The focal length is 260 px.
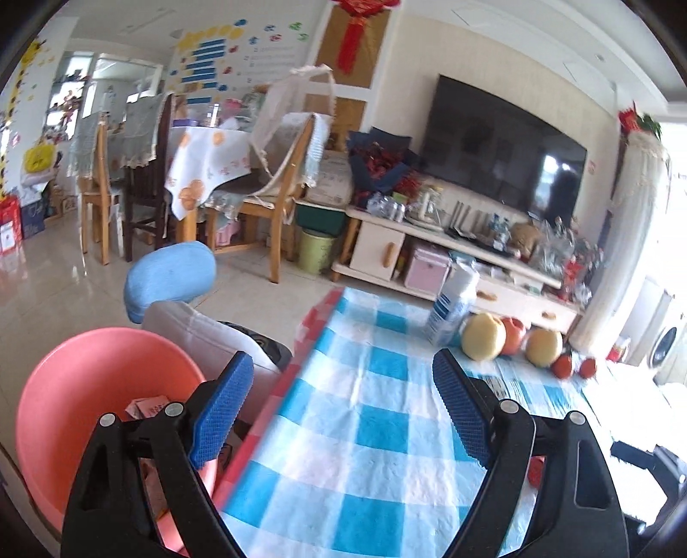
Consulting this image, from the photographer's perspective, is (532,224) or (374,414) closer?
(374,414)

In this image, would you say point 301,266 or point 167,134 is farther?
point 301,266

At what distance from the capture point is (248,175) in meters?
1.24

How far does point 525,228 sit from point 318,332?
1706 mm

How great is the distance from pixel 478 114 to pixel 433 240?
0.89m

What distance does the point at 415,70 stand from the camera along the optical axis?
4.048 feet

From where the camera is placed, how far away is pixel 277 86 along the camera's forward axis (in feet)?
3.04

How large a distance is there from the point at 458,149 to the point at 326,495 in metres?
1.71

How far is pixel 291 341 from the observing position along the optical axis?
1.03 m

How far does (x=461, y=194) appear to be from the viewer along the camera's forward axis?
1512 mm

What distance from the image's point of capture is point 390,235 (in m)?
1.39

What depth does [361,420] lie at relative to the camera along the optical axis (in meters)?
0.25

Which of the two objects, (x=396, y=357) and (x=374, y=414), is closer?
(x=374, y=414)

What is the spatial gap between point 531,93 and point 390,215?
4.688 feet

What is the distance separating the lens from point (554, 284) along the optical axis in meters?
1.30

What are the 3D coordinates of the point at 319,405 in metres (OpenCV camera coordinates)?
(-0.027, 0.127, 0.255)

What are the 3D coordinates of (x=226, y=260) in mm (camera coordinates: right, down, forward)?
(-735, -146, 1512)
